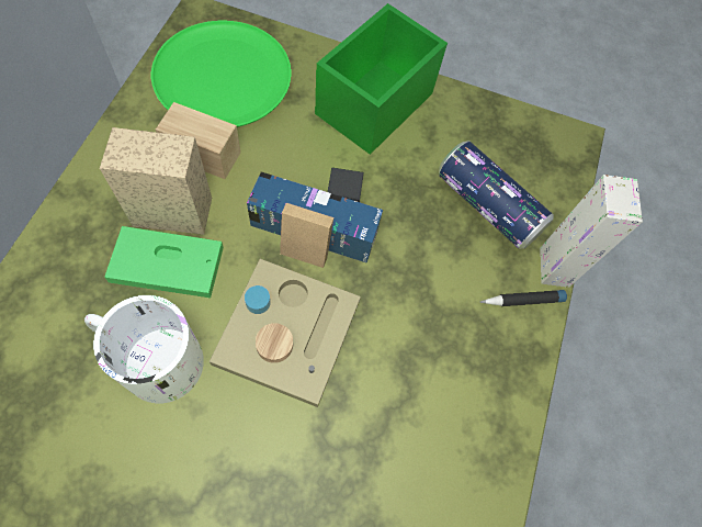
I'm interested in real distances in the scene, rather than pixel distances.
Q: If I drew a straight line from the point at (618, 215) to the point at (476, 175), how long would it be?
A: 0.174 meters
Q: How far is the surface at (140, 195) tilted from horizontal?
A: 90 deg
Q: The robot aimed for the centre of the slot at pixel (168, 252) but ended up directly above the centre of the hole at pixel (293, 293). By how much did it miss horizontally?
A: 0.141 meters
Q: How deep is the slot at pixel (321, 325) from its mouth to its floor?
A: 0.011 meters
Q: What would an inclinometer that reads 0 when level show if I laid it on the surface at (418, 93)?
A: 90 deg
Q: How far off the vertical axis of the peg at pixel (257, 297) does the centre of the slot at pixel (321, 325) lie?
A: 0.070 meters
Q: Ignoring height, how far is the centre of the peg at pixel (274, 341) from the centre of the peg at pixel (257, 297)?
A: 0.049 meters
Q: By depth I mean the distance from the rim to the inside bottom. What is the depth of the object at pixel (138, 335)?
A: 0.084 meters
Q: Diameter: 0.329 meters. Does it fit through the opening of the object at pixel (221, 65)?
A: no
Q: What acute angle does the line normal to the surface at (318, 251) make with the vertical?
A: 80 deg
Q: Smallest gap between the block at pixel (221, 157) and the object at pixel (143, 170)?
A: 0.029 meters
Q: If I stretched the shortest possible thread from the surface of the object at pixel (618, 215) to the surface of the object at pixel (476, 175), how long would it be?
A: 0.011 meters
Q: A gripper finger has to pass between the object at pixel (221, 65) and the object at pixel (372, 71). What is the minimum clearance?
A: 0.041 meters
